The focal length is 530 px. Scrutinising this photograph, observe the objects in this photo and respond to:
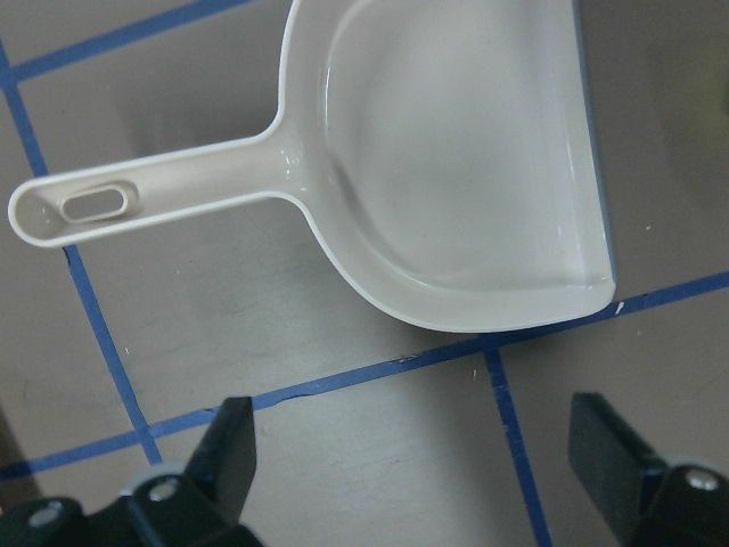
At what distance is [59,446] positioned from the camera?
1.210 feet

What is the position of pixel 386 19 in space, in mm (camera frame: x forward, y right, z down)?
(301, 7, -143)

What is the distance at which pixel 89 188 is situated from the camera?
25.1 centimetres

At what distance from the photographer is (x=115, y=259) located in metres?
0.342

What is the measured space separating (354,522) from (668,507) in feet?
1.019

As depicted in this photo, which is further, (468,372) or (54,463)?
(54,463)

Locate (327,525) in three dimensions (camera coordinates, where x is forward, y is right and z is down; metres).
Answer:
(0.369, -0.032, 0.176)

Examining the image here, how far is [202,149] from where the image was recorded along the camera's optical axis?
10.53 inches

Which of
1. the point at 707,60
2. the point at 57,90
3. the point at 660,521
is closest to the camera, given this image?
the point at 660,521

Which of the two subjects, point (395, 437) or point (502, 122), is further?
point (395, 437)

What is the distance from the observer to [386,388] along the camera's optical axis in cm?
34.8

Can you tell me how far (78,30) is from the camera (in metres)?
0.317

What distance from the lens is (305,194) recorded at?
29.5cm

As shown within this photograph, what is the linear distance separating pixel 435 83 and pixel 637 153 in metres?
0.125

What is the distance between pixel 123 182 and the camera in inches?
9.96

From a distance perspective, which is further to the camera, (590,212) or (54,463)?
(54,463)

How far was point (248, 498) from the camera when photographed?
1.209 feet

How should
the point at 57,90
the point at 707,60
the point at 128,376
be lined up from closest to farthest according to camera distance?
1. the point at 707,60
2. the point at 57,90
3. the point at 128,376

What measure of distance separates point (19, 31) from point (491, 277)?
32.1 centimetres

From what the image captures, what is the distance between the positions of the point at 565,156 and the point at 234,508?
0.269 meters

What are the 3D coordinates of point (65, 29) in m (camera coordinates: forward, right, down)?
(0.317, -0.184, -0.145)

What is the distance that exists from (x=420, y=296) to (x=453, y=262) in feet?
0.103

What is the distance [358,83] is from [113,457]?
29.9 cm
